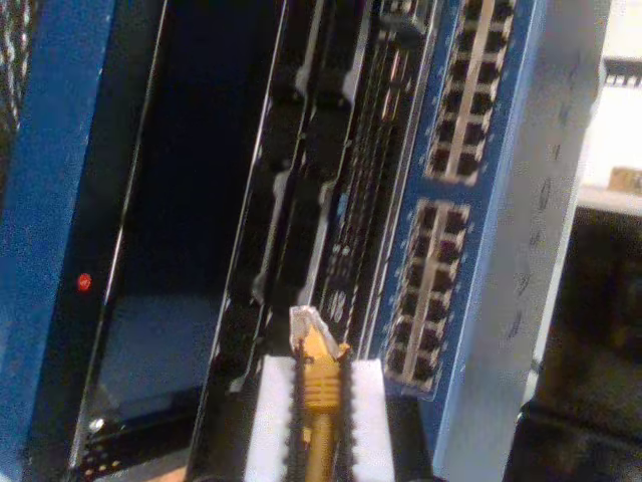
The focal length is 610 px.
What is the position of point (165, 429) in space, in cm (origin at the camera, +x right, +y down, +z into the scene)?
(-12.8, 14.9, 48.3)

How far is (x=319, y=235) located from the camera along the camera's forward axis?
302 mm

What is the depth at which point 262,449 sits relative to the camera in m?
0.111

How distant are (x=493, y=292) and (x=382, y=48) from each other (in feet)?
0.440

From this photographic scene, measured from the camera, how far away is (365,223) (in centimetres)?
29.6

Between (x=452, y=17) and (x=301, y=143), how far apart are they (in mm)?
93

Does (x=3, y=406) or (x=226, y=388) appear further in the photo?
(x=3, y=406)

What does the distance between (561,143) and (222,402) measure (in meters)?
0.266

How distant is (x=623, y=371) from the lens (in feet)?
2.889

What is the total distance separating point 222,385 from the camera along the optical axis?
1.049 ft

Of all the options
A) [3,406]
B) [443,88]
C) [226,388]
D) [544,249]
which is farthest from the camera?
[544,249]

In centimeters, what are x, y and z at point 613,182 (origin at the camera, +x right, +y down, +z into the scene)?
(37.8, -7.5, 81.8)

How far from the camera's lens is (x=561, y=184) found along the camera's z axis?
17.01 inches

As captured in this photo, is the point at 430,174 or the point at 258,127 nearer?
the point at 430,174

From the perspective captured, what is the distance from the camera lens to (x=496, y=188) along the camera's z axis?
0.920 feet

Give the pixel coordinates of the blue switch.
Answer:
[471, 200]

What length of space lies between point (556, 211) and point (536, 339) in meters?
0.106

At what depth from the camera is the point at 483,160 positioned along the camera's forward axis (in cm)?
28.2
